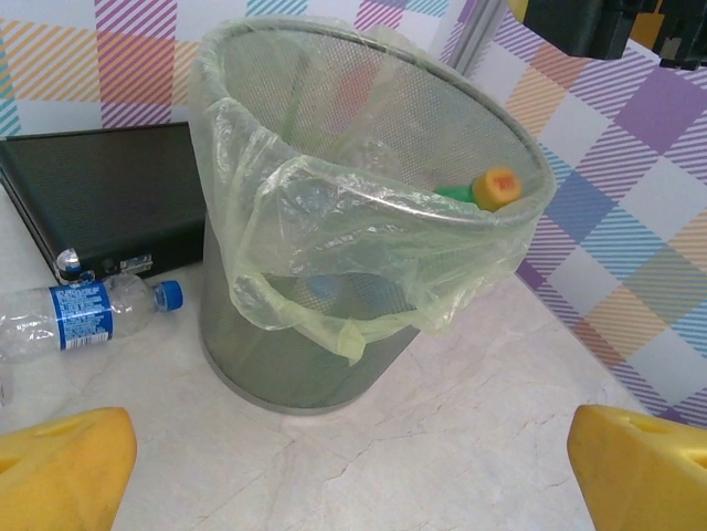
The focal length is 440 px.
> how much do we shift the wrist sideways to center the fingers on the blue-labelled bottle at (88, 315)
A: 22 cm right
B: 22 cm left
B
> What is the depth gap between the gripper fingertips and the blue-labelled bottle at (88, 315), along the approach direction only?
A: 25 cm
B: 12 cm
C: 6 cm
D: 52 cm
A
